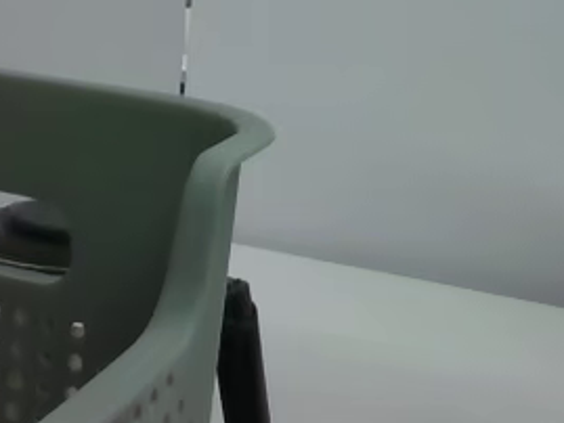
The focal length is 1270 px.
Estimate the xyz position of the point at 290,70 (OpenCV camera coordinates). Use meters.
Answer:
(0.006, -0.096, 0.861)

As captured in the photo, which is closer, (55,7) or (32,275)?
(32,275)

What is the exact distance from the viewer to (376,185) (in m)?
0.86

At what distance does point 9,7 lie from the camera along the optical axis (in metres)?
0.91

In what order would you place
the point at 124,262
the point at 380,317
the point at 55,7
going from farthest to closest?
the point at 55,7
the point at 380,317
the point at 124,262

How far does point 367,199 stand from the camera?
86.5 cm

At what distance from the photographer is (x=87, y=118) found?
375mm

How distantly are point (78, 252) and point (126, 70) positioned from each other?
0.53m

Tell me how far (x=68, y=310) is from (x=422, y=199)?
493 mm

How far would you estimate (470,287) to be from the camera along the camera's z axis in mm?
858

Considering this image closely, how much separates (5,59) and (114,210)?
57.5 cm

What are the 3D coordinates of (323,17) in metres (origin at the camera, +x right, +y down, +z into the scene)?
(0.028, -0.130, 0.846)

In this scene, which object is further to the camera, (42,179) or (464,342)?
(464,342)

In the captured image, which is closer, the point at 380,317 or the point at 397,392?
the point at 397,392

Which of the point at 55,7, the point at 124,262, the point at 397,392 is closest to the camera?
the point at 124,262

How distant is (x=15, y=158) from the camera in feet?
1.26

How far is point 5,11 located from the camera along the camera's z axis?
2.994 feet

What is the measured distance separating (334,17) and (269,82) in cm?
6.5

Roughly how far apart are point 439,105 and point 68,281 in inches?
19.20

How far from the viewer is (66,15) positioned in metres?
0.90

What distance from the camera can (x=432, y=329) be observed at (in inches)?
29.67

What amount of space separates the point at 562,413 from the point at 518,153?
225mm

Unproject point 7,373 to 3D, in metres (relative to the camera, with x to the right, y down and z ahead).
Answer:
(-0.084, 0.049, 0.400)
